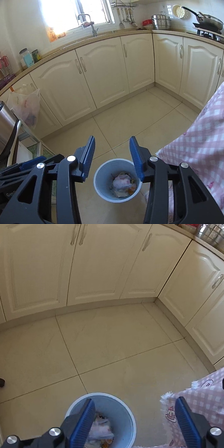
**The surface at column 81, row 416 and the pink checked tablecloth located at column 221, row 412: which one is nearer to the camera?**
the surface at column 81, row 416

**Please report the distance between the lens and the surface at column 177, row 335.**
1.265 metres

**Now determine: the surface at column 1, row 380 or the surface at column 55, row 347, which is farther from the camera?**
the surface at column 55, row 347

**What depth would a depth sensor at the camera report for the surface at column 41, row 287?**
0.820 metres

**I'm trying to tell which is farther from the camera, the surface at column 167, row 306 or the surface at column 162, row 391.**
the surface at column 167, row 306

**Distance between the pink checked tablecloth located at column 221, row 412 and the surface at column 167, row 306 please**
1.221 metres

